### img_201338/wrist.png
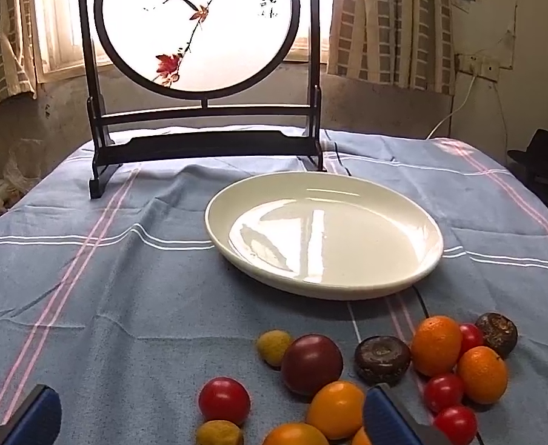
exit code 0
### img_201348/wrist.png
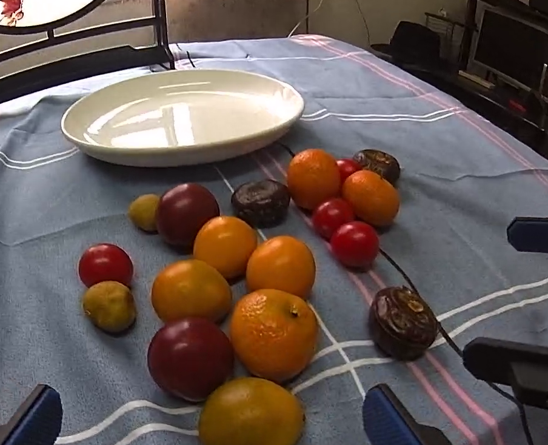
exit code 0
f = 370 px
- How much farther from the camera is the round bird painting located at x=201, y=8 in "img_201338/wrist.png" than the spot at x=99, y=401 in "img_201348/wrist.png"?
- 338 millimeters.
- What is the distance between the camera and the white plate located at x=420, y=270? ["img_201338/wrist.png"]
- About 312 millimeters.
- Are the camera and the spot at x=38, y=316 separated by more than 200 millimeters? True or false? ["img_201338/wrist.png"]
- True.
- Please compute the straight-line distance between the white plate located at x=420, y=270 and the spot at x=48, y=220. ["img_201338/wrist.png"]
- About 439 millimeters.
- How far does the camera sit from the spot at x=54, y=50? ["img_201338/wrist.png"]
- About 1124 millimeters.
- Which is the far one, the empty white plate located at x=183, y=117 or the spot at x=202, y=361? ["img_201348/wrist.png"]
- The empty white plate located at x=183, y=117.
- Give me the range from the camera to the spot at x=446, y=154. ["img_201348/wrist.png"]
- About 401 millimeters.
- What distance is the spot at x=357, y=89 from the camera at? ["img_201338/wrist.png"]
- About 1229 millimeters.
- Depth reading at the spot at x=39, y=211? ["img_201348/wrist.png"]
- About 261 millimeters.
